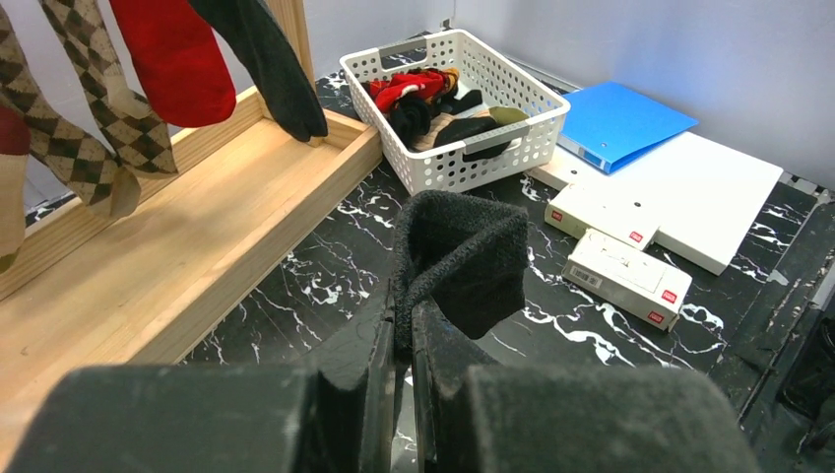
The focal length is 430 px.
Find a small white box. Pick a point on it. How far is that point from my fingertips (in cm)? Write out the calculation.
Where the fingertips would meet: at (403, 291), depth: about 14.9 cm
Small white box: at (615, 271), depth: about 42.8 cm
Forward = object depth - fingertip depth = 42.8 - 14.9 = 27.9 cm
Right of the fingertips: about 21.1 cm
Down from the fingertips: about 1.3 cm
Total distance = sqrt(forward^2 + right^2 + down^2) = sqrt(27.9^2 + 21.1^2 + 1.3^2) = 35.0 cm
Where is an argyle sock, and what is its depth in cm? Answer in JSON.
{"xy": [137, 135], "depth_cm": 42.6}
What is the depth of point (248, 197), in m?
0.56
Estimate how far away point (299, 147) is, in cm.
62.0
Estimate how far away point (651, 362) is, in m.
0.40
